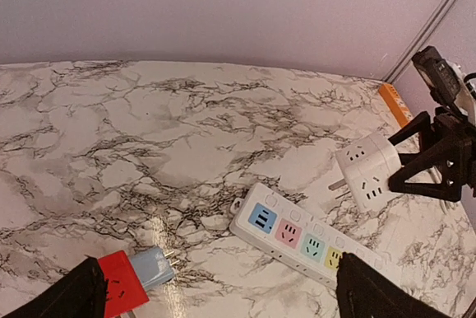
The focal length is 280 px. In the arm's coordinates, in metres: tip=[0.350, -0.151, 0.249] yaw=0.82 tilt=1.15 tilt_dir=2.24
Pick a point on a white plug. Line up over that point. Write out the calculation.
White plug: pixel (369, 161)
Spot straight below the gripper: (159, 307)
Gap right in the image ~ 0.162 m
Gap up in the image ~ 0.108 m
Image right, in the arm's axes = (cos(yaw), sin(yaw)) = (cos(0.82), sin(0.82)) = (0.682, 0.731)
Image up, in the arm's axes = (-sin(yaw), cos(yaw)) = (-0.731, 0.682)
Move = gap right * image right + gap up * image up = 0.162 * (0.682, 0.731) + 0.108 * (-0.731, 0.682) = (0.032, 0.192) m
Target = tip + move = (0.350, -0.151) + (0.032, 0.192) = (0.382, 0.041) m
Distance to move = sqrt(0.032**2 + 0.192**2) = 0.195 m
Lined up before the move (within 0.02 m)? 0.195 >= 0.02, so no
